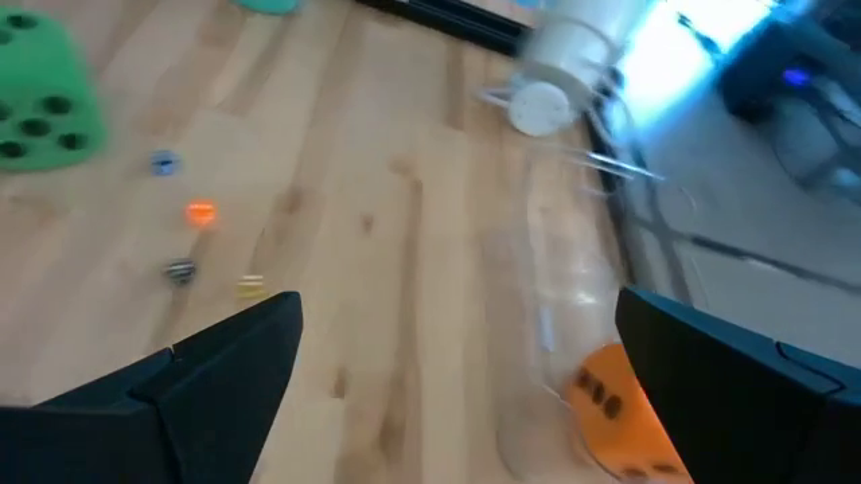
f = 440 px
In what sideways direction, relative to this photo, does the big green die at <51, 127> have to be moved to line up with the gripper? Answer: Right.
Relative to the gripper, is the blue die at <163, 160> on the right? Answer: No.
